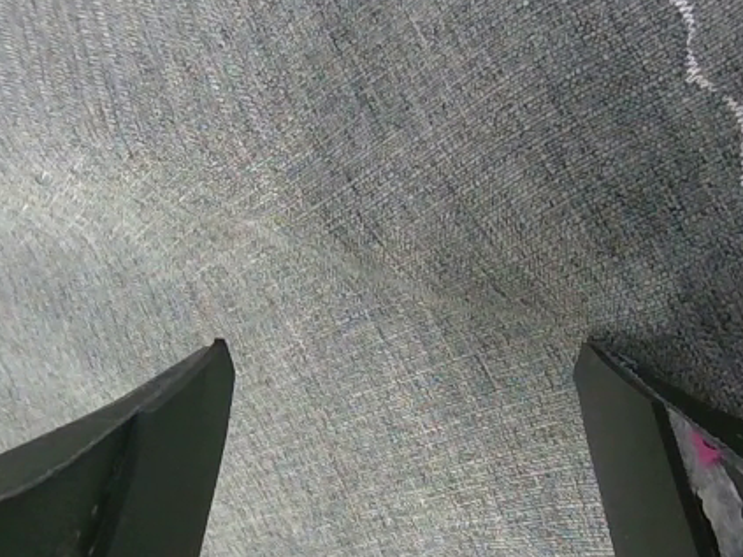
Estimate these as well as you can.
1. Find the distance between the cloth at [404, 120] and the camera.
approx. 161 mm
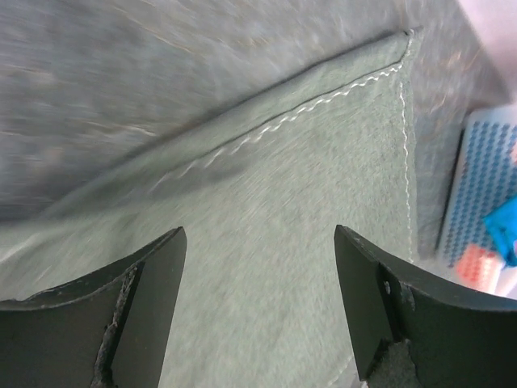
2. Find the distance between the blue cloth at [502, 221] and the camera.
approx. 423 mm
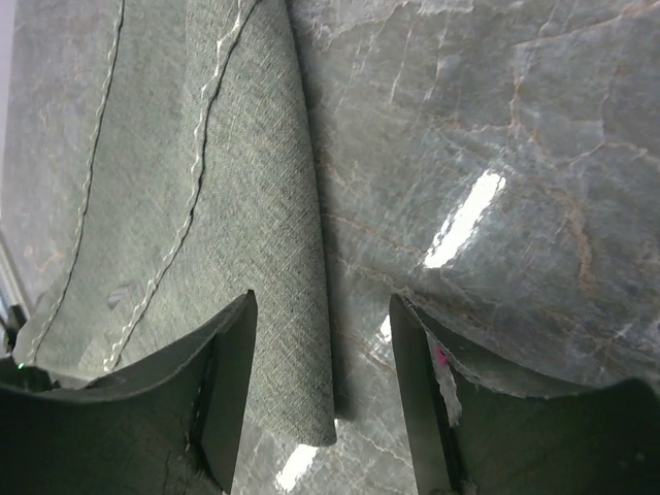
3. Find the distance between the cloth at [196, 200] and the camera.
approx. 219 mm
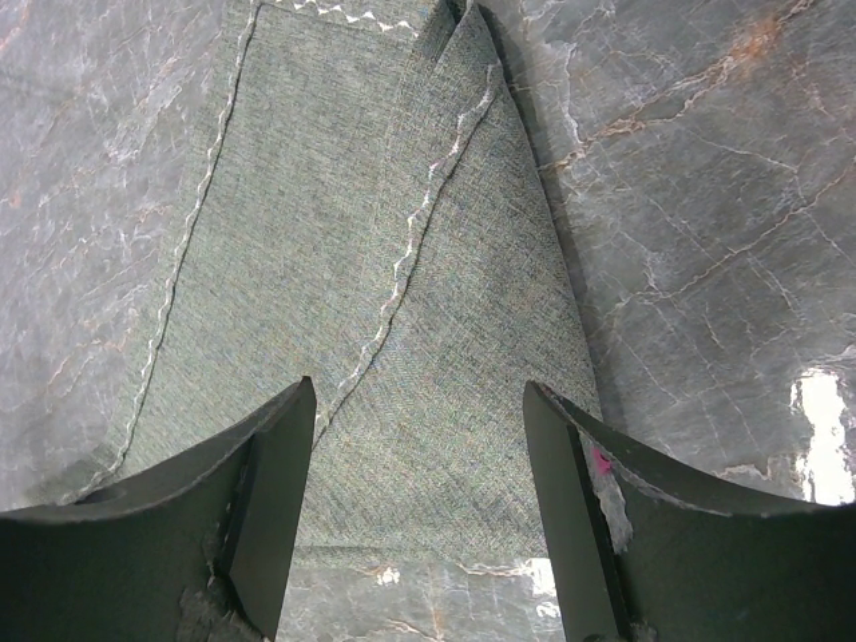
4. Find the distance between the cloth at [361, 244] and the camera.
approx. 258 mm
